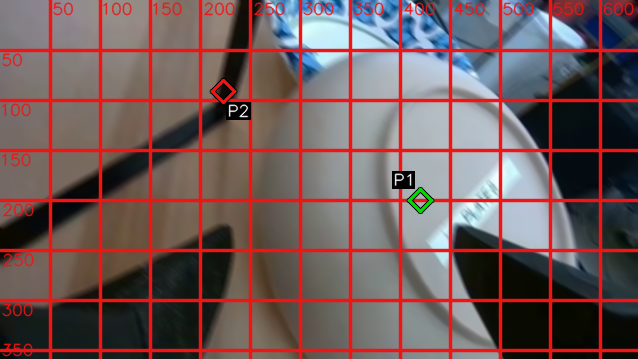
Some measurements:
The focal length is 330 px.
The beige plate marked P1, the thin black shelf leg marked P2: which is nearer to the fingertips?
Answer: The beige plate.
